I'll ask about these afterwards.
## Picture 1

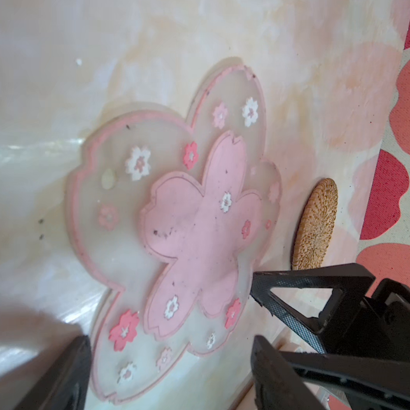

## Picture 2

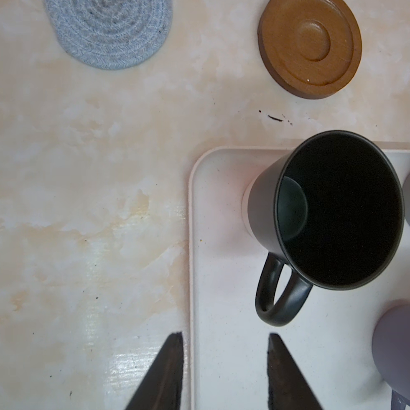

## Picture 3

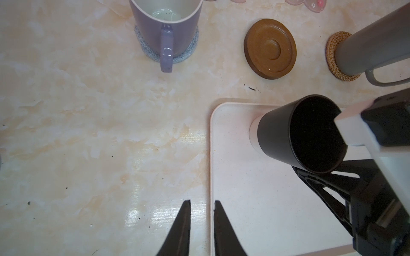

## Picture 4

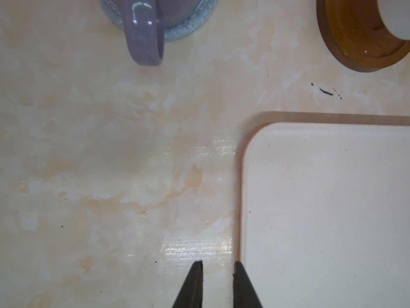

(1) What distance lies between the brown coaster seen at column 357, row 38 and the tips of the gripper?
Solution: 0.221 m
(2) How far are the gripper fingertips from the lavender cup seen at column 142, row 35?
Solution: 0.112 m
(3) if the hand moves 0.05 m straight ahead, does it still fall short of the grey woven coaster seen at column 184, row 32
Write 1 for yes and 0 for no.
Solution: 1
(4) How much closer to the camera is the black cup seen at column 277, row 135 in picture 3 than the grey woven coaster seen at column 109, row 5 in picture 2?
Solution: 0.061 m
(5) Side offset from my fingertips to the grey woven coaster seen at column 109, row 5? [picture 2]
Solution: 0.097 m to the left
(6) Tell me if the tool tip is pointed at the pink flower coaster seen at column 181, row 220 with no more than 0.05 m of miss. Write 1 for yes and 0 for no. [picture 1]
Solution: 1
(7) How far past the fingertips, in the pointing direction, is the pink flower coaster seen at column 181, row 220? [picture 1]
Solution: 0.043 m
